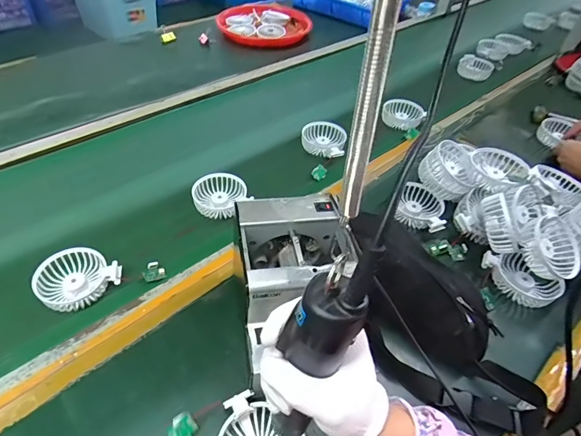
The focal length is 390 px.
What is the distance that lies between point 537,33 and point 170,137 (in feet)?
3.183

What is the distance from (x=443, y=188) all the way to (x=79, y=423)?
1.912 ft

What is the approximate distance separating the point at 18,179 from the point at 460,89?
100.7cm

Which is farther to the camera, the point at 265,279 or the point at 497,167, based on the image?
the point at 497,167

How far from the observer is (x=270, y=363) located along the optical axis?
0.260m

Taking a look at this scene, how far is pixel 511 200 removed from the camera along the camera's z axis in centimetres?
55.9

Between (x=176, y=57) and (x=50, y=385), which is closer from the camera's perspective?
(x=50, y=385)

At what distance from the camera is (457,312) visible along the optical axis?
473 millimetres

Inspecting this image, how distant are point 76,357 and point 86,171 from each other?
0.408m

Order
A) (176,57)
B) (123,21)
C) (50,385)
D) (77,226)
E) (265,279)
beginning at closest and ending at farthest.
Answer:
1. (265,279)
2. (50,385)
3. (77,226)
4. (176,57)
5. (123,21)

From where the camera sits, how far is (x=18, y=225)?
685mm

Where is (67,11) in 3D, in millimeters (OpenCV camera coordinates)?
(-1373, -1270, 2307)

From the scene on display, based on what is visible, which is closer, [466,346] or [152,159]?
[466,346]

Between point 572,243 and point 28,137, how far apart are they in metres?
0.947

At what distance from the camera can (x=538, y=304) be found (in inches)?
21.52

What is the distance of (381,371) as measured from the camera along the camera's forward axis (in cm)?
49.0

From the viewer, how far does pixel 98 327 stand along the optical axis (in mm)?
477

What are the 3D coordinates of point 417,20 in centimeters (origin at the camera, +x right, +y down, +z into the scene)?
(37.7, -59.1, 117.2)

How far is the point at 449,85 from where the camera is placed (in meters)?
0.993

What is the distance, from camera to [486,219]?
581mm

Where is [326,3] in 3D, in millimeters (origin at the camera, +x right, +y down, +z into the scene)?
(104, -638, 1152)

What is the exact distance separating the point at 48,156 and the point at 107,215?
15.0cm

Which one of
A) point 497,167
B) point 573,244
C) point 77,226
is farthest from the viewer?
point 77,226
